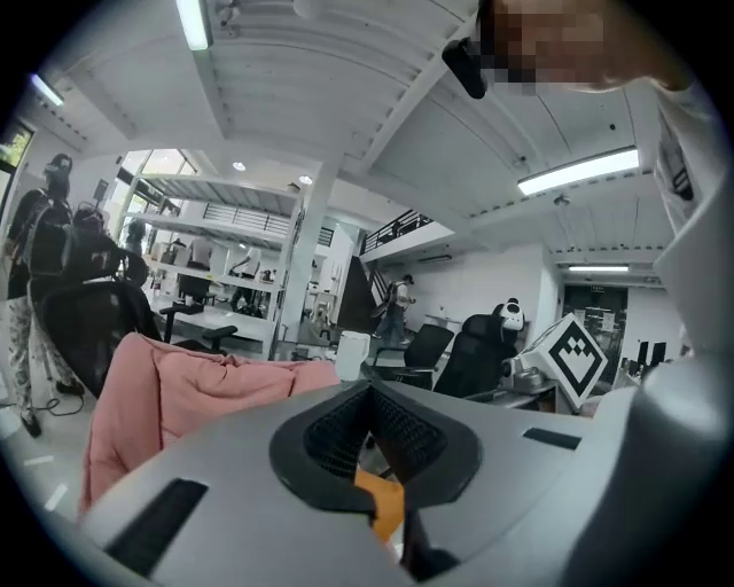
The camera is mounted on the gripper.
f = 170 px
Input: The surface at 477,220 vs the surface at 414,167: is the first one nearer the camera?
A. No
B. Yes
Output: A.
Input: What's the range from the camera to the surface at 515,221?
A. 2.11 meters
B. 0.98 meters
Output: A.
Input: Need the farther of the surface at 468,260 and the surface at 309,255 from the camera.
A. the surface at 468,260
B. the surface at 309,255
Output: A.
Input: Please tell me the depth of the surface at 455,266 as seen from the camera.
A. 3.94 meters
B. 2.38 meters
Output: A.
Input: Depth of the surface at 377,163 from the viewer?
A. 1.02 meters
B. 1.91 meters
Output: B.
